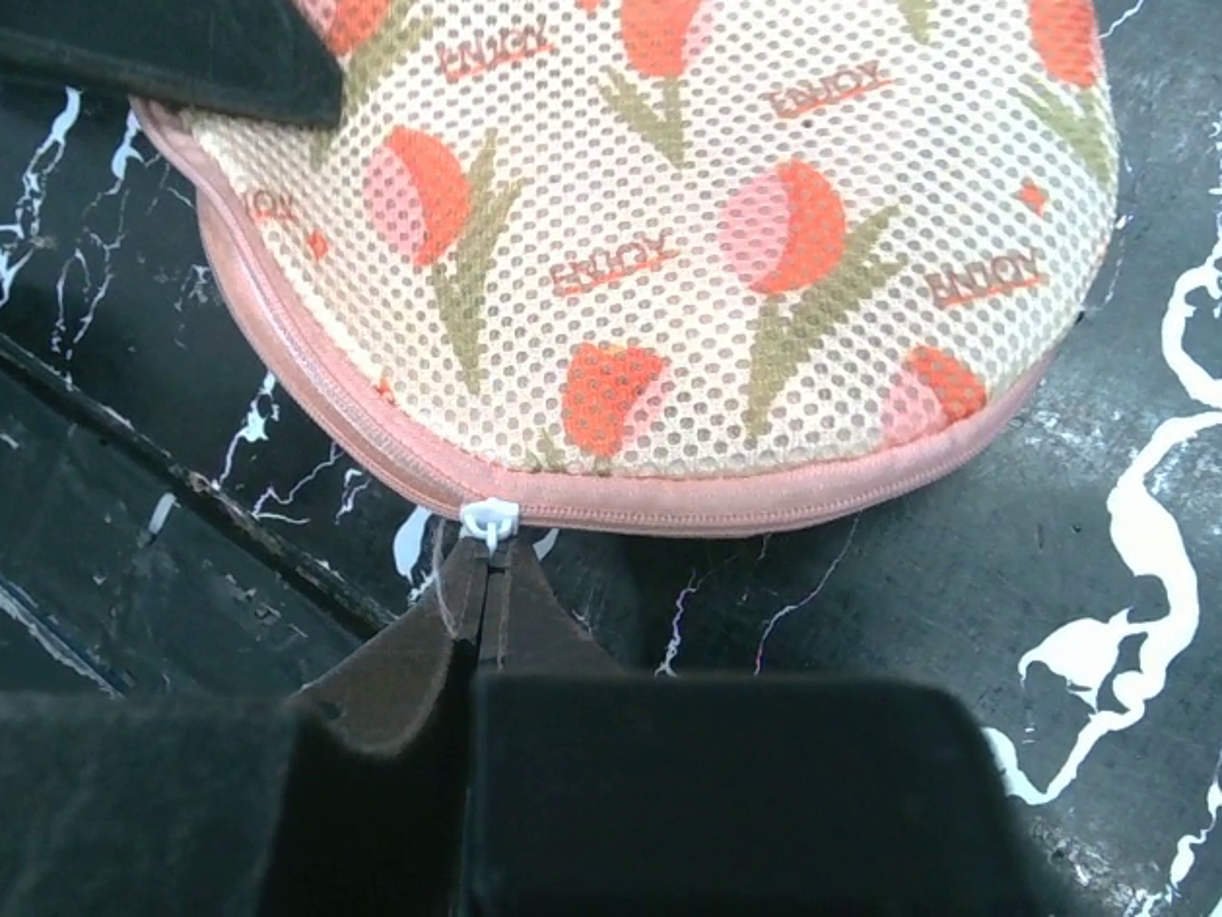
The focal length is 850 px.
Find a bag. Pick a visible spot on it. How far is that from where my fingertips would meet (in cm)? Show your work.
Where the fingertips would meet: at (491, 559), depth ≈ 14.9 cm
Bag: at (657, 280), depth ≈ 15.0 cm
Forward = object depth − fingertip depth = 15.0 − 14.9 = 0.1 cm
Right of the fingertips ≈ 3.0 cm
Down from the fingertips ≈ -4.9 cm
Straight-line distance = √(forward² + right² + down²) = √(0.1² + 3.0² + (-4.9)²) = 5.7 cm
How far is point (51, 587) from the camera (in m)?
0.281
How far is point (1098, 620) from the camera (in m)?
0.172
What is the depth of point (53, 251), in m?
0.289
